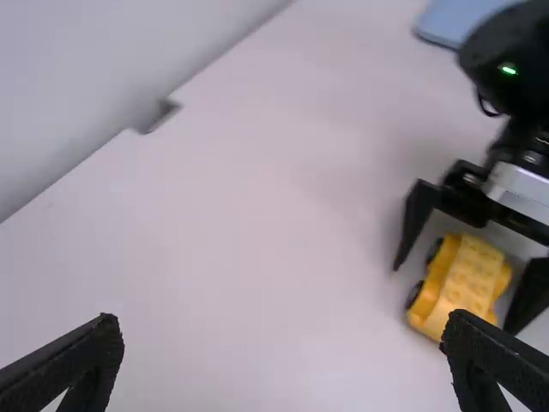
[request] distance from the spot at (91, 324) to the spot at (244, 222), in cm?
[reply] 24.6 cm
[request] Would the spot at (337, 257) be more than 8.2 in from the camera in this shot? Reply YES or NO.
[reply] YES
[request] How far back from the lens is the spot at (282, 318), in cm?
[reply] 27.7 cm
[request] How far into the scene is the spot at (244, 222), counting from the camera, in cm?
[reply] 32.8 cm
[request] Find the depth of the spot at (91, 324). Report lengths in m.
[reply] 0.083 m
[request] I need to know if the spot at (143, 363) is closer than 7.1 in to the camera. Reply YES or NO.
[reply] NO
